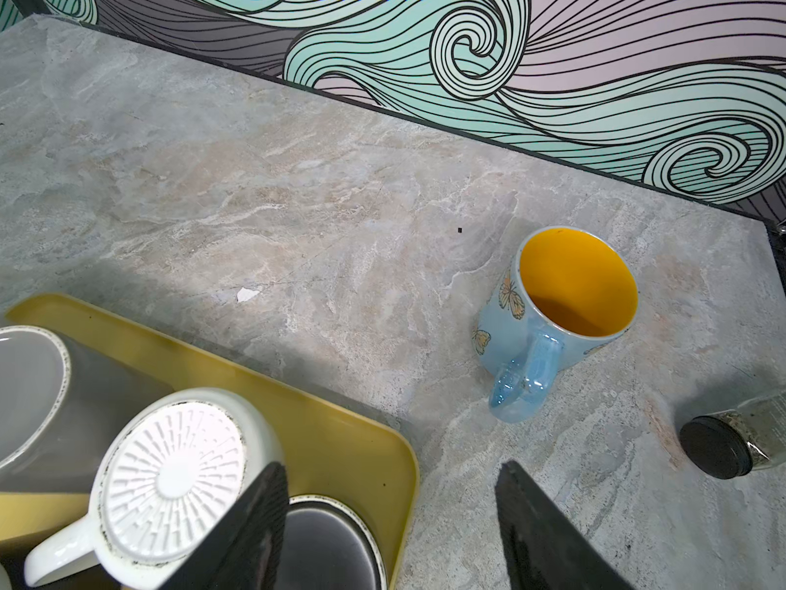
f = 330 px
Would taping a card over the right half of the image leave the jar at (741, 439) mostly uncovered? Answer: no
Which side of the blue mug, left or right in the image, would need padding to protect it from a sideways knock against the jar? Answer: right
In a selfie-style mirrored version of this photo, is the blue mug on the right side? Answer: no
